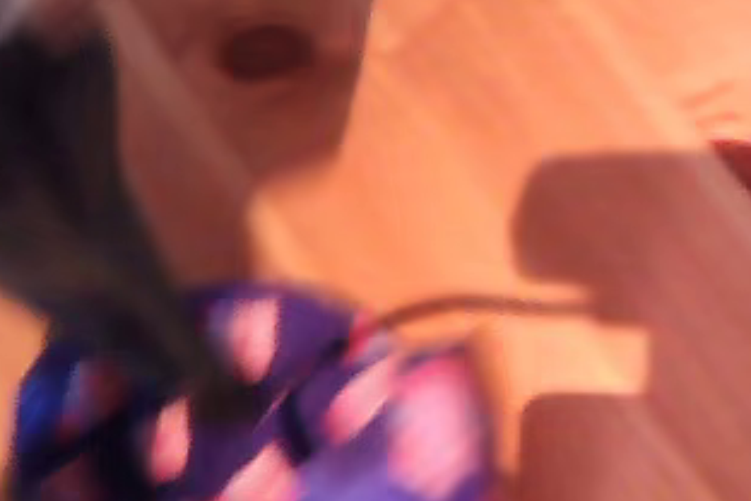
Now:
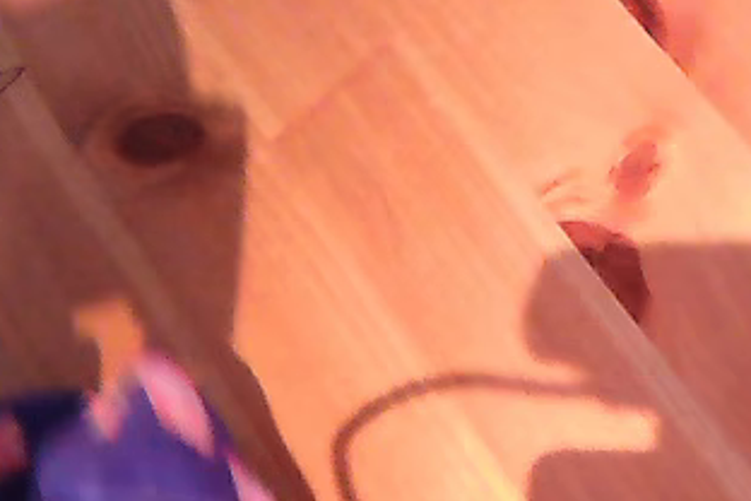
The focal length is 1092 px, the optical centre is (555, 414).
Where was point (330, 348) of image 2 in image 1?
[455, 276]
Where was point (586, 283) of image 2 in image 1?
[738, 206]
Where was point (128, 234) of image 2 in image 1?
[234, 154]
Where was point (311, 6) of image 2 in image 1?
out of view
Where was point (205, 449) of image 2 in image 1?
moved
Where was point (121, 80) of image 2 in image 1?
out of view
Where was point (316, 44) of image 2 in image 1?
out of view
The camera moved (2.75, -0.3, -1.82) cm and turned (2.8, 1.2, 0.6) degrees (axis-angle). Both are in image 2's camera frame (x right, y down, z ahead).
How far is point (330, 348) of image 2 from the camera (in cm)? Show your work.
Same point in image 1: (455, 276)
Lens distortion: small
With the camera's turn undone = (455, 276) rotated by (-2.8, -1.2, -0.6) degrees = (431, 331)
Parallax in x = 431 - 330 = 101 px
Pixels from centre = 431 - 555 = -124 px
Depth = (focal length × move right - pixels from centre × move ahead) / parallax = (1092 × 2.75 - (-124) × (-1.82)) / 101 = (3003 - 225.68) / 101 = 2777.32 / 101 = 27.5 cm
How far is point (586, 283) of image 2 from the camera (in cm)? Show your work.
Same point in image 1: (738, 206)
Lens distortion: small
With the camera's turn undone = (738, 206) rotated by (-2.8, -1.2, -0.6) degrees = (711, 260)
Parallax in x = 711 - 586 = 125 px
Pixels from centre = 711 - 555 = 156 px
Depth = (focal length × move right - pixels from centre × move ahead) / parallax = (1092 × 2.75 - 156 × (-1.82)) / 125 = (3003 - (-283.92)) / 125 = 3286.92 / 125 = 26.3 cm
